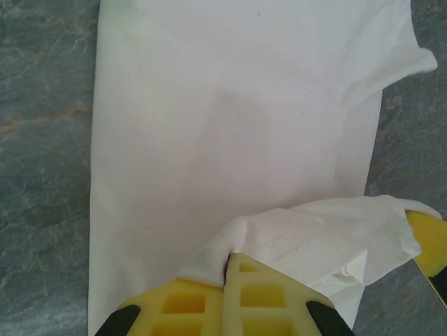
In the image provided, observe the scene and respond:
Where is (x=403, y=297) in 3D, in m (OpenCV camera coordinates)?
(0.223, 0.158, 0.333)

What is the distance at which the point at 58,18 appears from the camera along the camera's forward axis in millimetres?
125

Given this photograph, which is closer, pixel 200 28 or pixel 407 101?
pixel 200 28

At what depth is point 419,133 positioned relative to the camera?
0.289m

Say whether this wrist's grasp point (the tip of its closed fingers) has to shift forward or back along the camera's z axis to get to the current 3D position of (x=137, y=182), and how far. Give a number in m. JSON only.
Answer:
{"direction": "forward", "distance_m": 0.067}

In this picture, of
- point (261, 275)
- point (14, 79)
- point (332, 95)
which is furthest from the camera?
point (332, 95)

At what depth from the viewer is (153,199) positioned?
0.167 m

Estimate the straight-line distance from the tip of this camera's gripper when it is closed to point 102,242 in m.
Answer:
0.090

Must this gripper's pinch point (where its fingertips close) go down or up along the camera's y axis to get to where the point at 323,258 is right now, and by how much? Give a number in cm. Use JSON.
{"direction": "down", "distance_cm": 2.0}

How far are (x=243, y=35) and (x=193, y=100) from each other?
55 millimetres

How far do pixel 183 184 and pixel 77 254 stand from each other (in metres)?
0.071

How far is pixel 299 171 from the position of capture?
213 mm

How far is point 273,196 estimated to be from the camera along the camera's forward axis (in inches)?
8.10

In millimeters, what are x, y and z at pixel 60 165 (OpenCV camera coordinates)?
(-80, -2, 136)

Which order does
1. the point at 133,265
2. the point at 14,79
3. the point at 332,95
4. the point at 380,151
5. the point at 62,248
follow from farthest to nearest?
the point at 380,151 > the point at 332,95 > the point at 133,265 > the point at 62,248 > the point at 14,79

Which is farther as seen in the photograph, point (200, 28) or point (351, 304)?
point (351, 304)

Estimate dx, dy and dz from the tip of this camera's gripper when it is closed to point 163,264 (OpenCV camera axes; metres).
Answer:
(-0.037, 0.026, 0.081)

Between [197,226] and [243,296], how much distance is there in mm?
114

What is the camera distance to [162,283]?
0.174 metres

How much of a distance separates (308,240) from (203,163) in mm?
82

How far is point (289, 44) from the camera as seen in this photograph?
0.196m

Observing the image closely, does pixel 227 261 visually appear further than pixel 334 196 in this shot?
No

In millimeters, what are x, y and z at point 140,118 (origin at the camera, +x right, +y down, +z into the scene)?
(-44, -28, 154)

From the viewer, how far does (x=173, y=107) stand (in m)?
0.166

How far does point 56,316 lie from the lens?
0.484ft

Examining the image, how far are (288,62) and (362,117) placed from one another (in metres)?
0.095
